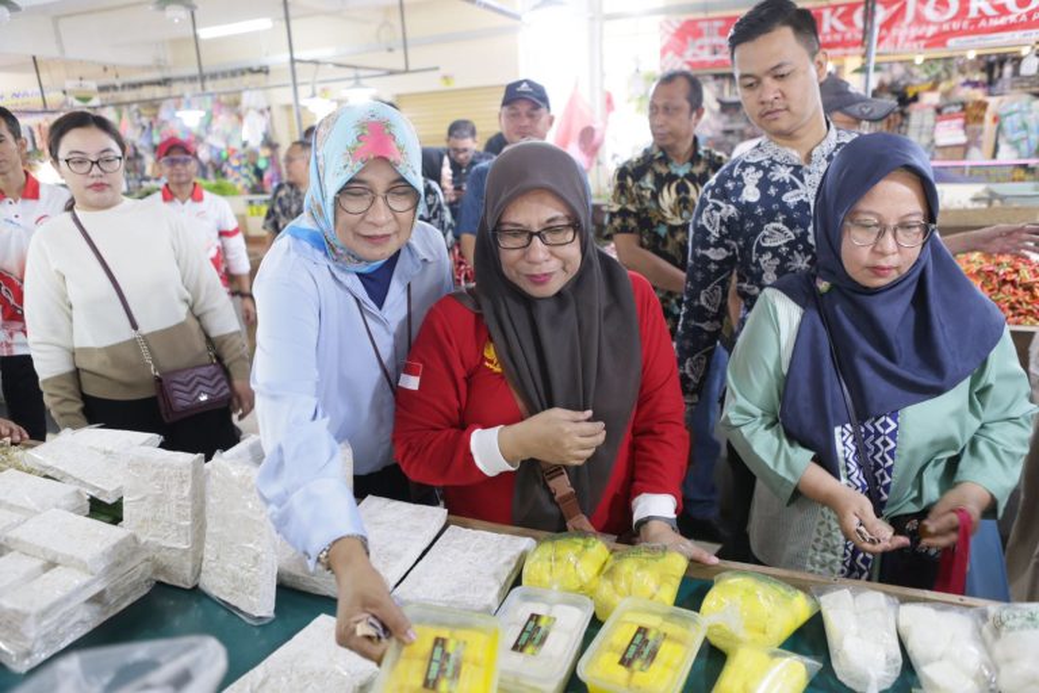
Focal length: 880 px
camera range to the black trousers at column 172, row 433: 212 cm.
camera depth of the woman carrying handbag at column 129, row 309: 198 cm.
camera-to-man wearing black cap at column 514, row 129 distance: 279 cm.
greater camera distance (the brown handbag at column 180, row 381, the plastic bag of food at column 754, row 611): The brown handbag.
